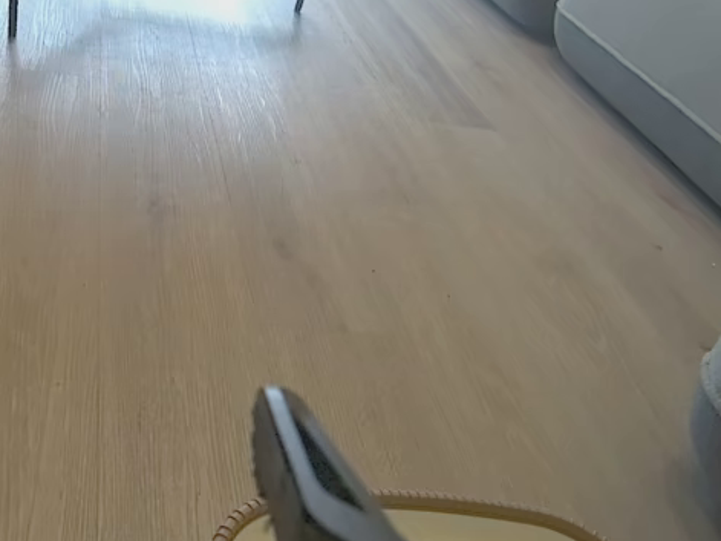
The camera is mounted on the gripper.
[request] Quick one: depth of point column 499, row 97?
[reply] 1.65m.
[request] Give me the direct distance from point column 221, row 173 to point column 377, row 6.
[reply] 0.98m.
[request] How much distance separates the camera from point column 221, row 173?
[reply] 1.11m.
